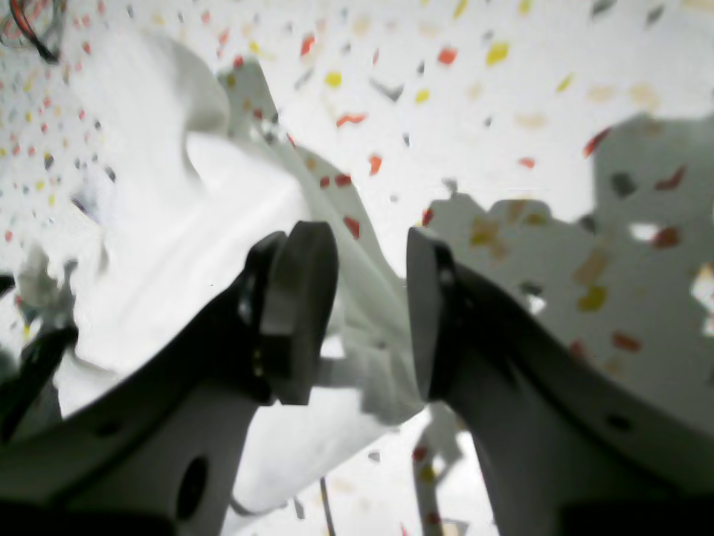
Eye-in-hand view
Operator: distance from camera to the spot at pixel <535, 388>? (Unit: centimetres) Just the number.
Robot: 6.2
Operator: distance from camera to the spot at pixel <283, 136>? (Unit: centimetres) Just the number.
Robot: 32.8
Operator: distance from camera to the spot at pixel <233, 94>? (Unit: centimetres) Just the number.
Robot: 35.7
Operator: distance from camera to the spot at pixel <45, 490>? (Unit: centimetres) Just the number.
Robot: 4.5
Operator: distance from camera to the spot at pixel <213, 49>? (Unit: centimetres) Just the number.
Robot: 37.1
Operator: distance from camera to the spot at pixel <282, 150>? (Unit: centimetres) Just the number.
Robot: 32.7
